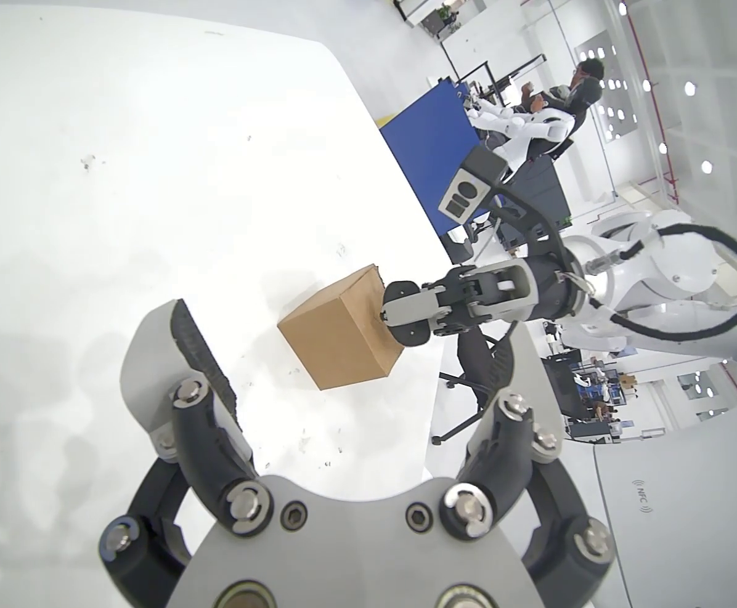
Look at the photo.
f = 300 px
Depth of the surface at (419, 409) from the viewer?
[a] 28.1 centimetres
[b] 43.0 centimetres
[b]
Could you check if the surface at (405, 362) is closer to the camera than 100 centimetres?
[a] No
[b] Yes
[b]
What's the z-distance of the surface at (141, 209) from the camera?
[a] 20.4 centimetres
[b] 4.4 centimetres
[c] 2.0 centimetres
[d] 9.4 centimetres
[a]
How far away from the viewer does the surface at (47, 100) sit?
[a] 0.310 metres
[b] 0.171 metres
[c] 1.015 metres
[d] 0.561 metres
[b]
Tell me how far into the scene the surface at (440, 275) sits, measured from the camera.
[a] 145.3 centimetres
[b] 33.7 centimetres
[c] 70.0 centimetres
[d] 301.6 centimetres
[c]
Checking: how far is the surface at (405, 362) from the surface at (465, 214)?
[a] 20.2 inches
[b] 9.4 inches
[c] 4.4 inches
[b]
